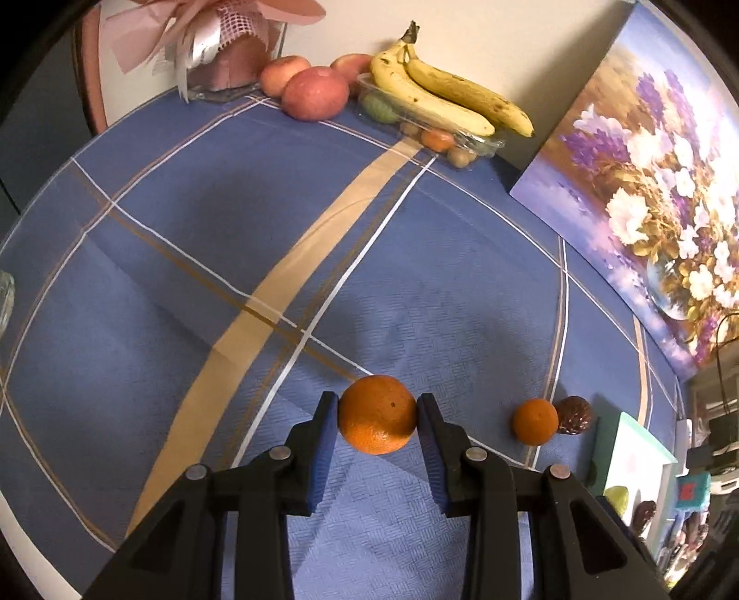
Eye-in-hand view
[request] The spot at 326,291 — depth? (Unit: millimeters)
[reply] 184 millimeters
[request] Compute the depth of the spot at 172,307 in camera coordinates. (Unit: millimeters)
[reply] 150 millimeters
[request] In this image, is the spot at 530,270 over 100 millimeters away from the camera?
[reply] yes
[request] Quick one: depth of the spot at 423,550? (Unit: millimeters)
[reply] 137 millimeters
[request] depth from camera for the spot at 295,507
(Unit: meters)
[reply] 0.062 meters
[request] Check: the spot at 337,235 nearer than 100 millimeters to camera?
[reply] no
